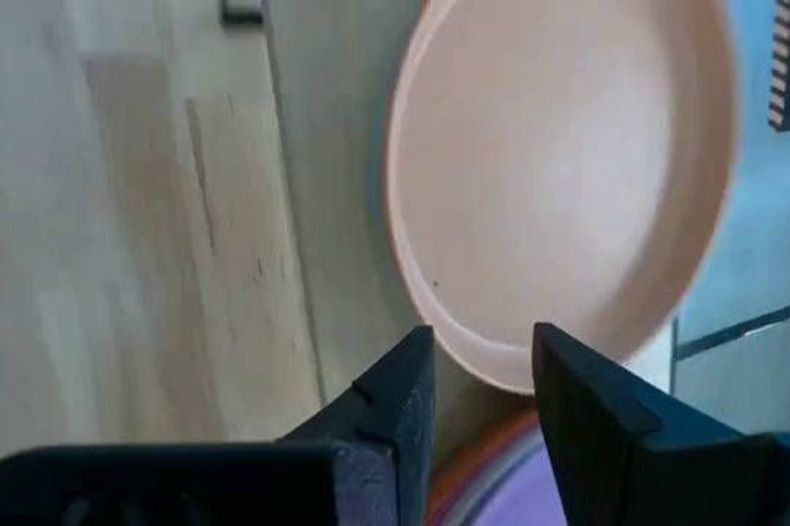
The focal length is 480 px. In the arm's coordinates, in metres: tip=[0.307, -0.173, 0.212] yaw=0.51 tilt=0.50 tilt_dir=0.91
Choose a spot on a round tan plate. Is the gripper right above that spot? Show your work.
Round tan plate: at (558, 176)
Going straight down, the gripper lands at: (373, 280)
Gap right in the image: about 0.086 m
Gap up in the image: about 0.039 m
Image right, in the arm's axes = (cos(yaw), sin(yaw)) = (cos(0.51), sin(0.51)) = (0.873, 0.488)
Image up, in the arm's axes = (-sin(yaw), cos(yaw)) = (-0.488, 0.873)
Move = gap right * image right + gap up * image up = 0.086 * (0.873, 0.488) + 0.039 * (-0.488, 0.873) = (0.056, 0.076) m
New position = tip + move = (0.307, -0.173) + (0.056, 0.076) = (0.363, -0.097) m
Distance to move = sqrt(0.056^2 + 0.076^2) = 0.094 m
Lined up (within 0.02 m)? 0.094 >= 0.02, so no
